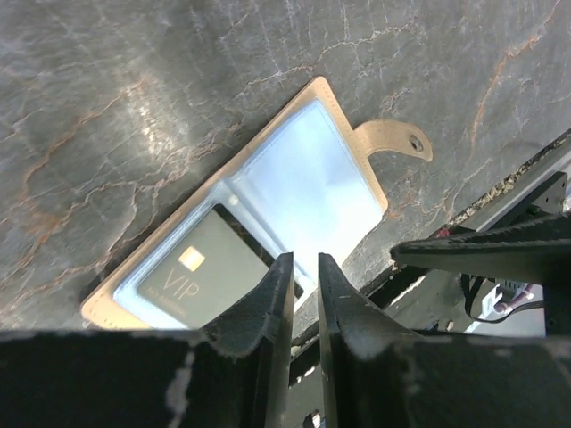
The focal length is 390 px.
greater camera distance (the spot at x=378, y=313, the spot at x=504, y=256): The spot at x=504, y=256.
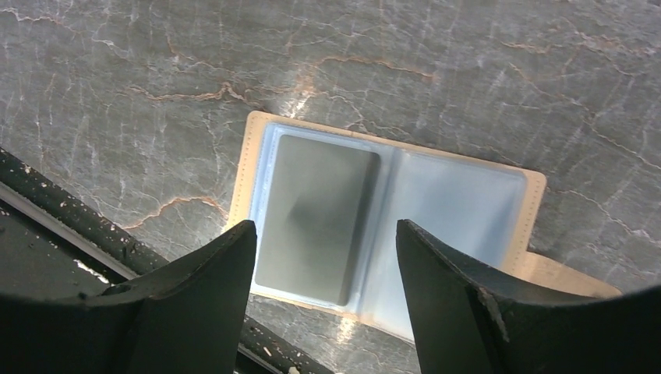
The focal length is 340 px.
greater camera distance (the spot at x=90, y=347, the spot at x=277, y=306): The spot at x=277, y=306.
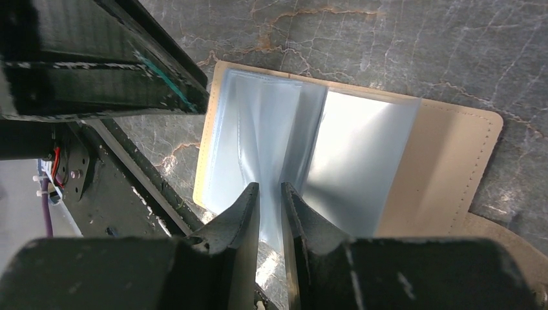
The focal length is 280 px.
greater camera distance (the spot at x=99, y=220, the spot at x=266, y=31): The spot at x=99, y=220.
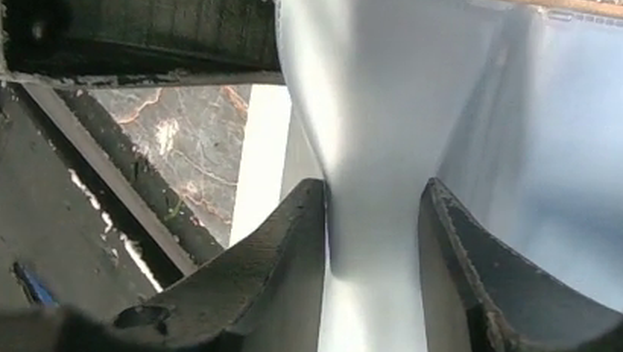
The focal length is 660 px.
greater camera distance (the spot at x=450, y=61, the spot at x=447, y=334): The spot at x=450, y=61.
